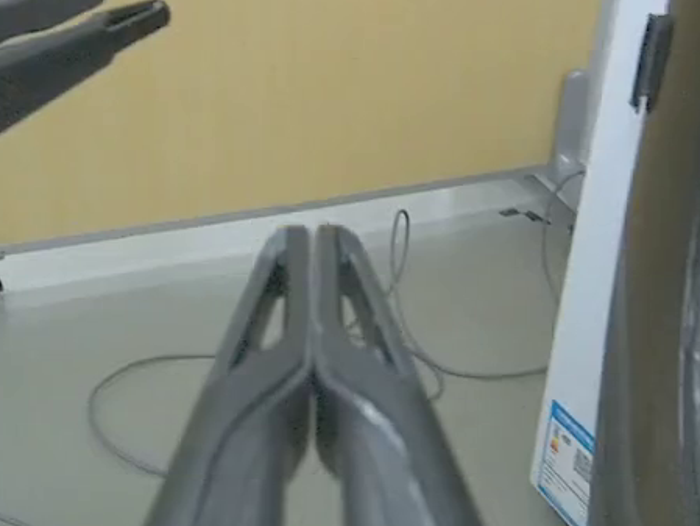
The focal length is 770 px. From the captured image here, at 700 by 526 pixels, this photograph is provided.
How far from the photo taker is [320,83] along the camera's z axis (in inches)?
44.90

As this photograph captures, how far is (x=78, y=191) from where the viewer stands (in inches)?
41.28

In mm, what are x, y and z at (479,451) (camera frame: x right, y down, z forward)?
(130, 192, 808)

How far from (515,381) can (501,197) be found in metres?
0.486

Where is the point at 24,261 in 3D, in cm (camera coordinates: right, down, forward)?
(-45.9, -0.2, 105.0)

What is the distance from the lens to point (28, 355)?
0.923 metres

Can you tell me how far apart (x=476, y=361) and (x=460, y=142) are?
0.505m

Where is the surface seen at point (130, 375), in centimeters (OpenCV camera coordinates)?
(-26.1, 13.2, 90.1)

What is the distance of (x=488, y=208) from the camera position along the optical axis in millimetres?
1268

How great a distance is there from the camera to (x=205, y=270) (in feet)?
3.597

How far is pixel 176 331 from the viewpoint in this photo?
971 mm

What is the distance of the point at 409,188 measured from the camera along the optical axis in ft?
4.280

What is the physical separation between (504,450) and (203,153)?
1.961ft

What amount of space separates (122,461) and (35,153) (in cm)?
45.2

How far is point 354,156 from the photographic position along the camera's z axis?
123.9 centimetres

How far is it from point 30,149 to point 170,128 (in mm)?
193

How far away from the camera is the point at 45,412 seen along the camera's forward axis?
0.840 meters
